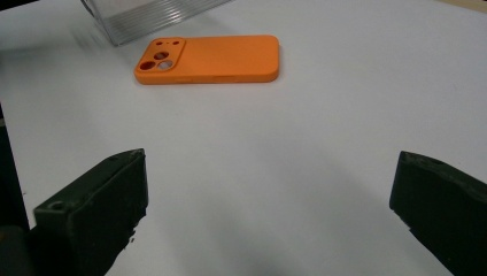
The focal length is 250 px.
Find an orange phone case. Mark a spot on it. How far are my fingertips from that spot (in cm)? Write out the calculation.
Where the fingertips would meet: pixel (263, 152), depth ≈ 11.2 cm
Orange phone case: pixel (222, 60), depth ≈ 26.1 cm
Forward = object depth - fingertip depth = 26.1 - 11.2 = 14.9 cm
Right of the fingertips ≈ -3.1 cm
Down from the fingertips ≈ -8.8 cm
Total distance = sqrt(forward^2 + right^2 + down^2) = sqrt(14.9^2 + (-3.1)^2 + (-8.8)^2) = 17.6 cm
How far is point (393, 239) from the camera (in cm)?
14.7
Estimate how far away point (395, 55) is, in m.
0.261
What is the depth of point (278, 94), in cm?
23.8
